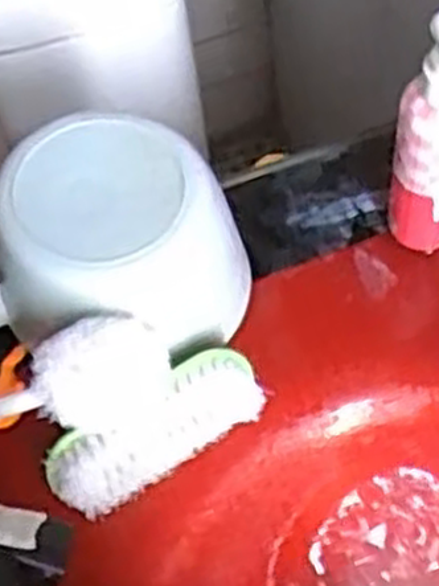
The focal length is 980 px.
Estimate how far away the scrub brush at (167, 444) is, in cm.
56.1
